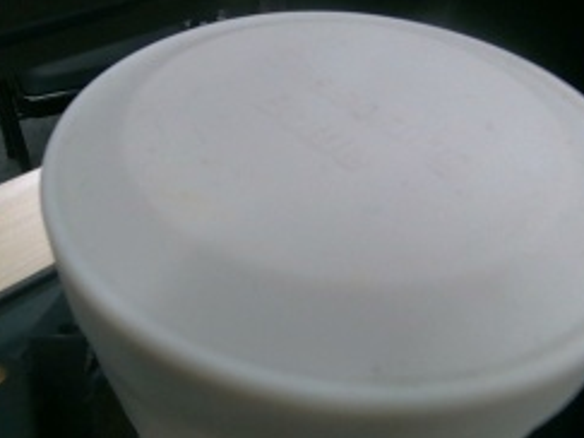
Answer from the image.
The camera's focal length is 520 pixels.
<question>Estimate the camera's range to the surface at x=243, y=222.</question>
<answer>59 mm</answer>
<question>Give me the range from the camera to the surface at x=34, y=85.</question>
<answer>894 mm</answer>
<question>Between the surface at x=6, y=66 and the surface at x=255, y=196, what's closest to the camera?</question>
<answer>the surface at x=255, y=196</answer>
